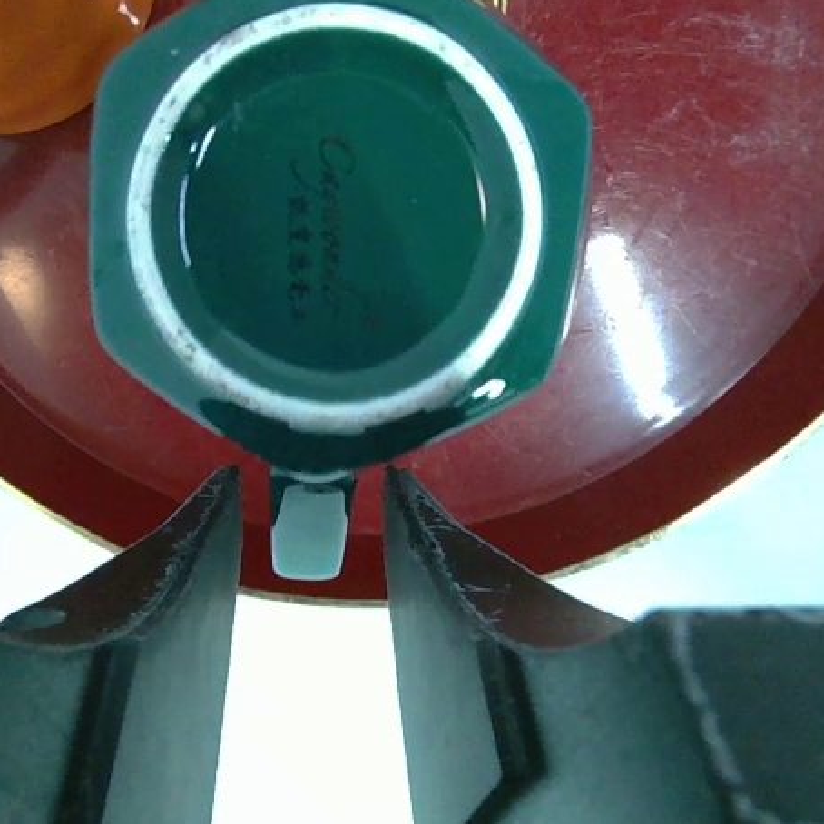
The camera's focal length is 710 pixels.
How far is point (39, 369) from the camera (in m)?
0.20
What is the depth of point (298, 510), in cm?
13.5
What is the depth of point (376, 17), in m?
0.09
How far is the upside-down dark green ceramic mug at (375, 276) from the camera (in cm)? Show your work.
Actual size ≈ 7.3 cm
Endpoints: (147, 34), (501, 409)
Size in the image = √((501 − 147)² + (409 − 34)²) = 516 px
Distance from the camera = focal length × actual size / size in the image = 710 × 7.3 / 516 = 10.0 cm
